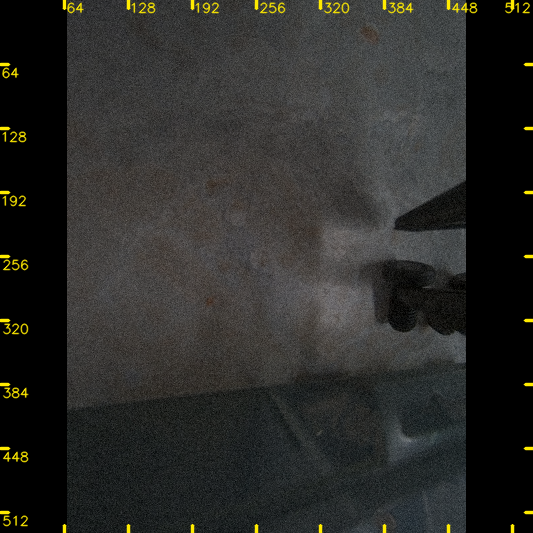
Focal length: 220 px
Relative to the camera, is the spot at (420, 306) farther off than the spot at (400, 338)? no
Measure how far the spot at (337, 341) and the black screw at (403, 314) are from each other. 0.032 metres
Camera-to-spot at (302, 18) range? 0.077 metres
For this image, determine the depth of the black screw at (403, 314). 0.102 metres
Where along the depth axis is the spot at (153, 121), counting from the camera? 0.067 metres
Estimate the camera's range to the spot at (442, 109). 0.106 metres
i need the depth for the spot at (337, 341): 0.101 metres
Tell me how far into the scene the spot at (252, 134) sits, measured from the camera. 0.077 metres
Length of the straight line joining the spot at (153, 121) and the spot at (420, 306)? 0.097 metres
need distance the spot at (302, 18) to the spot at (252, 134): 0.046 metres
